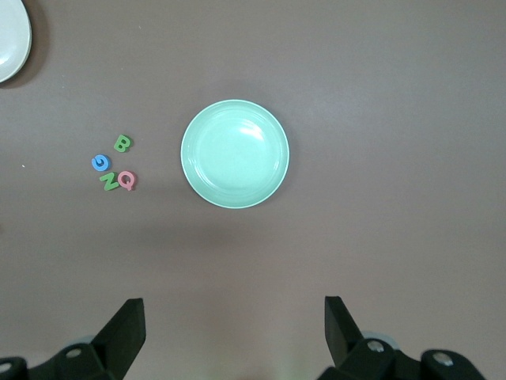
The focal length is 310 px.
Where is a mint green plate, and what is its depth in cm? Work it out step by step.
Location: (236, 153)
Endpoints: (180, 154), (288, 154)
Size in pixels = 288 - 180 = 108 px
Actual size ≈ 19.8 cm
Distance from the camera = focal length * actual size / size in pixels = 310 * 19.8 / 108 = 56.8 cm
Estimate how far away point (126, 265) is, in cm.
62.8
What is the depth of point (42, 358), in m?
0.670
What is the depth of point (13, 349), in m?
0.668
